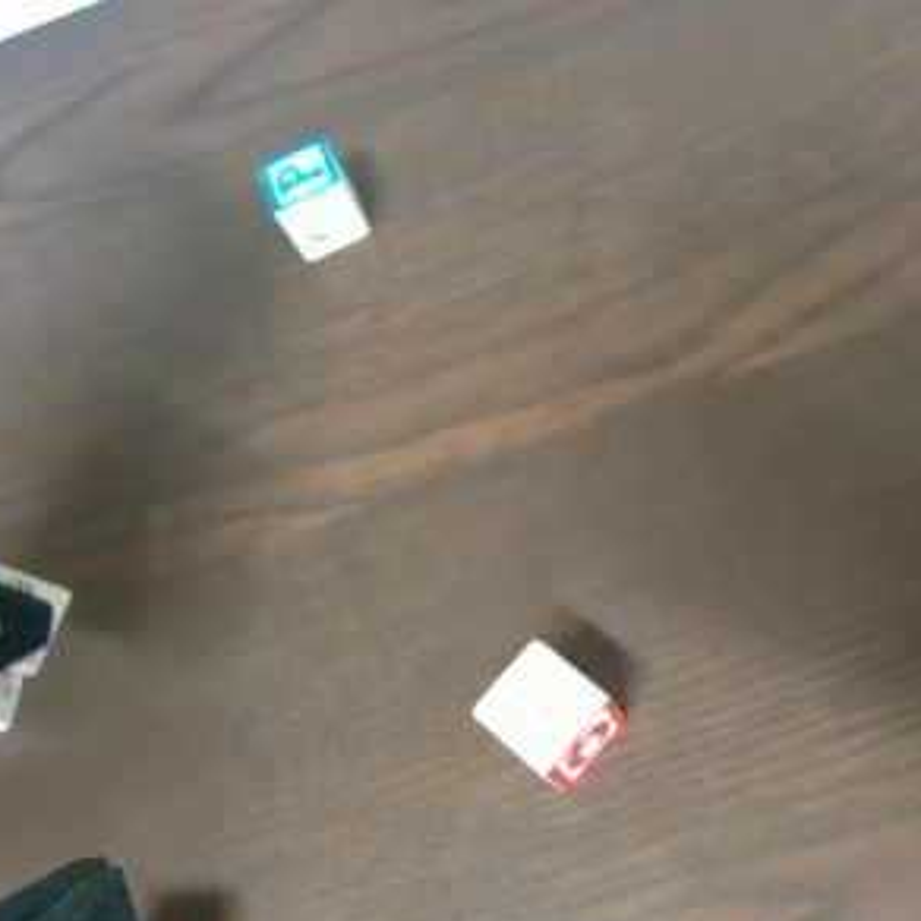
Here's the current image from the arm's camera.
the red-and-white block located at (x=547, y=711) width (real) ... 3.8 cm
